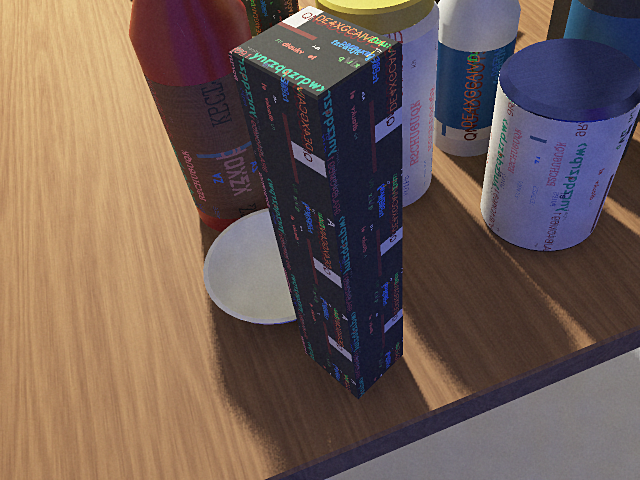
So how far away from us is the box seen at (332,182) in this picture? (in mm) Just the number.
192
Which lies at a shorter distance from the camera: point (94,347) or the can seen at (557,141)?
can seen at (557,141)
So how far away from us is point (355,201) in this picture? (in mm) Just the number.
208
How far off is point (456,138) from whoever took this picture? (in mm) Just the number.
421
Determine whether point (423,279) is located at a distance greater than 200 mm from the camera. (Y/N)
Y.
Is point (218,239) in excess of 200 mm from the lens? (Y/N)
Y.
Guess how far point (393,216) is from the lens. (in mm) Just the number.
234
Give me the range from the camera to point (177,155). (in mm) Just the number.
368
